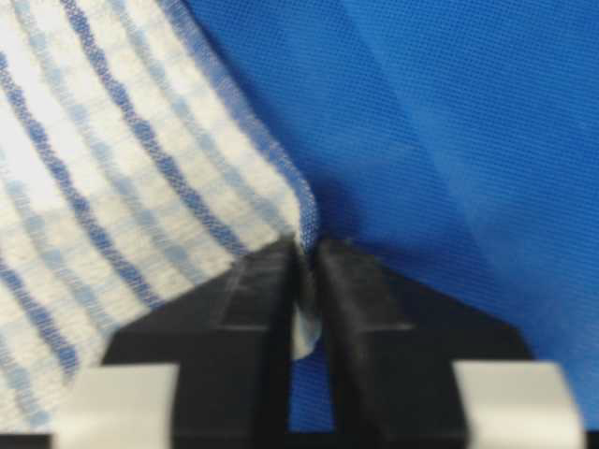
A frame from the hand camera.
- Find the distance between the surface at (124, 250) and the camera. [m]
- 0.160m
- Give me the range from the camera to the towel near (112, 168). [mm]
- 162mm
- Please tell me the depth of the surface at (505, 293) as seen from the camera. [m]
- 0.150m
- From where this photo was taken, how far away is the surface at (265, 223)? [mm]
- 161mm
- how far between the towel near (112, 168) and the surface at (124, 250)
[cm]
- 2.2cm
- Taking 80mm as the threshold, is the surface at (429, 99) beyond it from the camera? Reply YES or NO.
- YES
